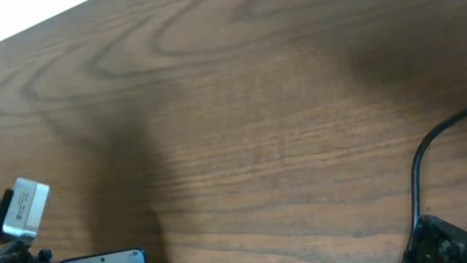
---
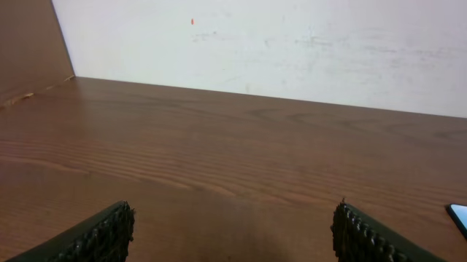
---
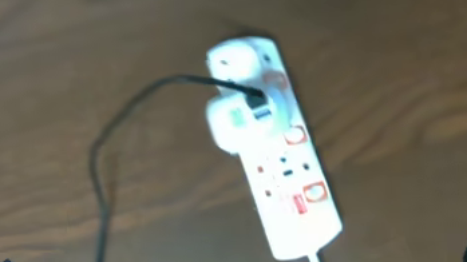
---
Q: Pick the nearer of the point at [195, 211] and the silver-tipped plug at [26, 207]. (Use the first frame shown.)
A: silver-tipped plug at [26, 207]
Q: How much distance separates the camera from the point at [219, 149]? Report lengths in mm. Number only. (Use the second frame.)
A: 406
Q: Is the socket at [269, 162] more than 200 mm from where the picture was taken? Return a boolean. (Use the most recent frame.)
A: true
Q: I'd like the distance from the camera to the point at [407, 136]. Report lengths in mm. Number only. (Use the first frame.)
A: 293
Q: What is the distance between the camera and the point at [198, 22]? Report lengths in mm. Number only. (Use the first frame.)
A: 399
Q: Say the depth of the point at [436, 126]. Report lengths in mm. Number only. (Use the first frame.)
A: 285
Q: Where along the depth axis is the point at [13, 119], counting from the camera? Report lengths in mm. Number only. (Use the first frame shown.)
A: 478
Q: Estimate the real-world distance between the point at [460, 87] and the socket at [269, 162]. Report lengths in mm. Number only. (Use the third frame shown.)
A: 197
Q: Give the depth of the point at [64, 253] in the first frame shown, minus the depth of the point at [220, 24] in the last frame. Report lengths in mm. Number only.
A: -62
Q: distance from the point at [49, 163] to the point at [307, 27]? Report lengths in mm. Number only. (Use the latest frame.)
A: 298
